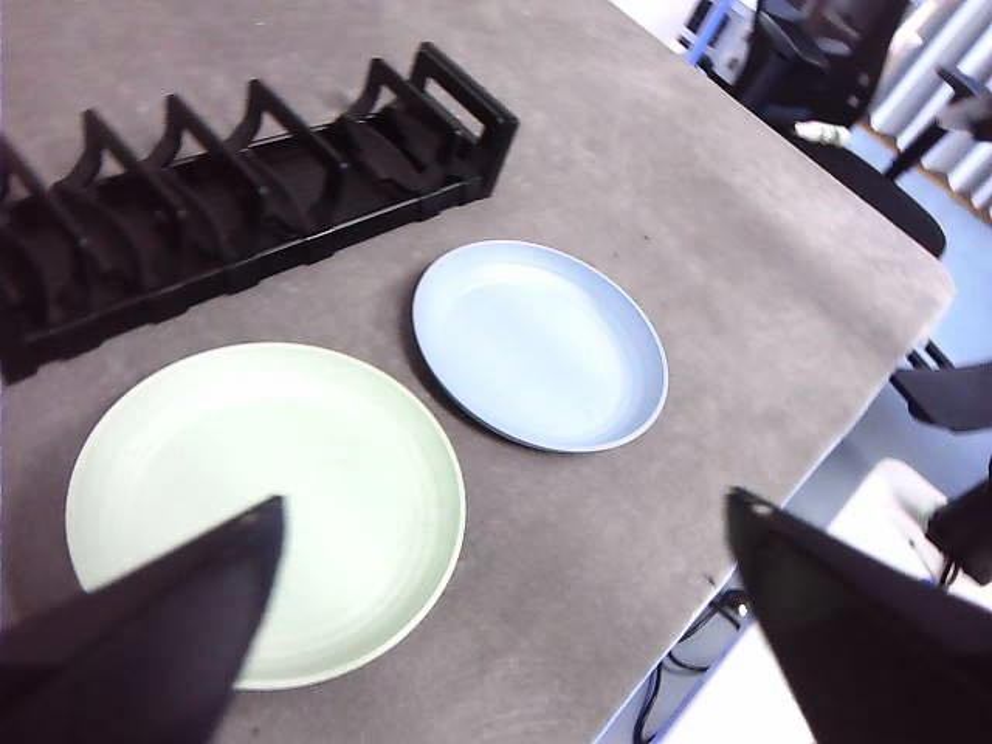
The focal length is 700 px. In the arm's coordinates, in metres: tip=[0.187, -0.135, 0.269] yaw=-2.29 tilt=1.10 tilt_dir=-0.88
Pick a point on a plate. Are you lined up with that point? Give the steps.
Plate: pixel (233, 427)
Spot straight below the gripper: below the picture
Gap right in the picture ≈ -0.088 m
Gap up in the picture ≈ 0.182 m
Picture right, in the arm's axes = (cos(yaw), sin(yaw)) = (cos(-2.29), sin(-2.29)) = (-0.659, -0.752)
Picture up, in the arm's axes = (-sin(yaw), cos(yaw)) = (0.752, -0.659)
Move = gap right × picture right + gap up × picture up = -0.088 × (-0.659, -0.752) + 0.182 × (0.752, -0.659) = (0.195, -0.054) m
Target = tip + move = (0.187, -0.135) + (0.195, -0.054) = (0.382, -0.189) m
Length of the move = √(0.195² + (-0.054)²) = 0.202 m
Lined up (within 0.02 m)? 0.202 ≥ 0.02, so no
